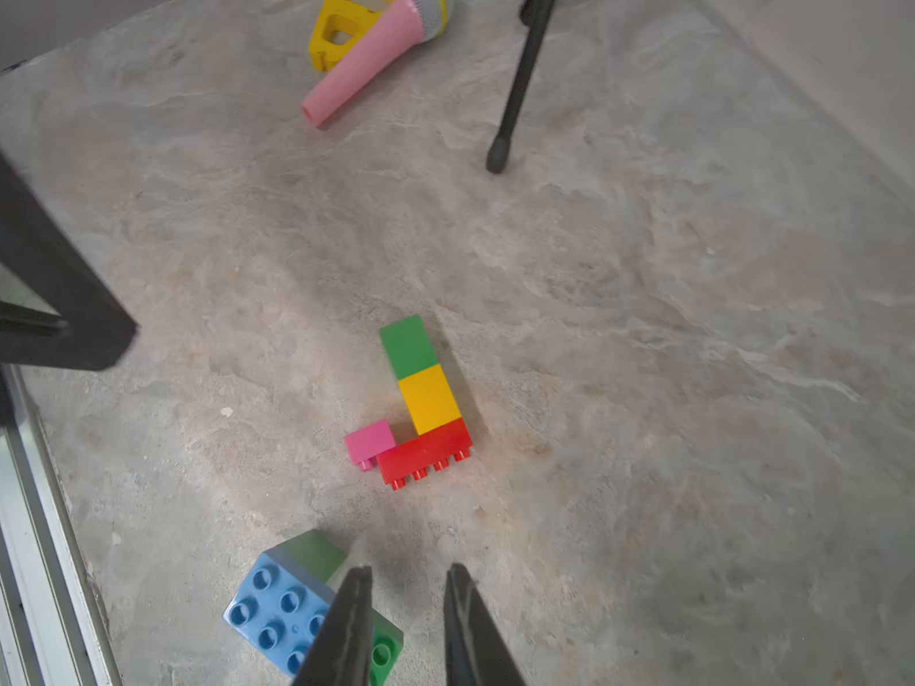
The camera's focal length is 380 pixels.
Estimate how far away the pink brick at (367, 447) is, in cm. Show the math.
Real size: about 3.3 cm
Opposite edges: (349, 456), (394, 436)
Size in the image = sqrt((394 - 349)^2 + (456 - 436)^2) = 49 px
Distance from the camera = focal length * real size / size in the image = 380 * 3.3 / 49 = 25.6 cm
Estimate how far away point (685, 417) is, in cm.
29.5
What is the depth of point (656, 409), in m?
0.297
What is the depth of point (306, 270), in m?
0.335
